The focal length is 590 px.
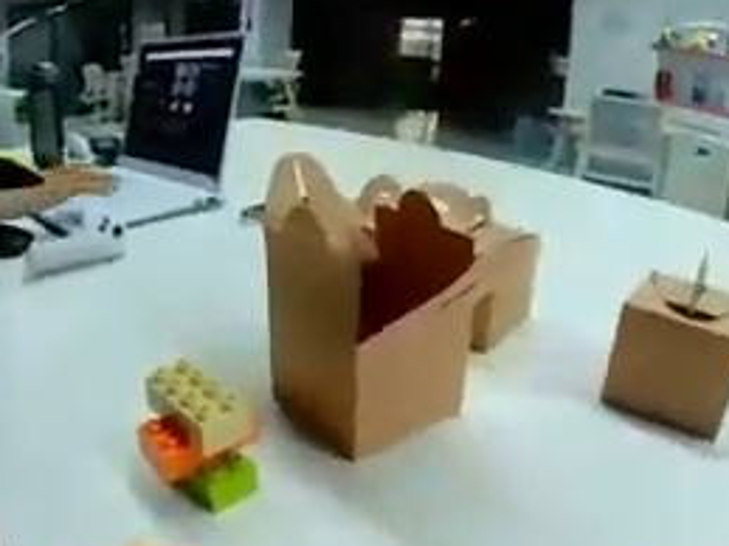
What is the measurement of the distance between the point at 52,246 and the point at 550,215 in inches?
28.31

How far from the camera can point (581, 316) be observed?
1.837 ft

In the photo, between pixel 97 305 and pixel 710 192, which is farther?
pixel 710 192

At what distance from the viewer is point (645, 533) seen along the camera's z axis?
0.936 ft

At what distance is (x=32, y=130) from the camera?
1.084 m

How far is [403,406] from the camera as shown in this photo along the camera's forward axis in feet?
1.182

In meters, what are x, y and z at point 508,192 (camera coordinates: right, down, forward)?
(0.257, -0.145, 1.042)

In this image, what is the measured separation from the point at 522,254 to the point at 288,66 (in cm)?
571.2

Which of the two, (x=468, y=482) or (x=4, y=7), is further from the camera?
(x=4, y=7)

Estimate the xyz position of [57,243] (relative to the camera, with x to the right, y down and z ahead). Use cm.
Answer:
(-34.8, -3.5, 61.0)

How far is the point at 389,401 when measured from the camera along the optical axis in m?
0.351

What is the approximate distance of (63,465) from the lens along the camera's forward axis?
0.324 meters

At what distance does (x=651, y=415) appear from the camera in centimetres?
38.9

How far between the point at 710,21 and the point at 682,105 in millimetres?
664

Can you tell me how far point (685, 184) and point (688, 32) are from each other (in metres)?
1.357

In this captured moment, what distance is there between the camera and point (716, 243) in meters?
0.829
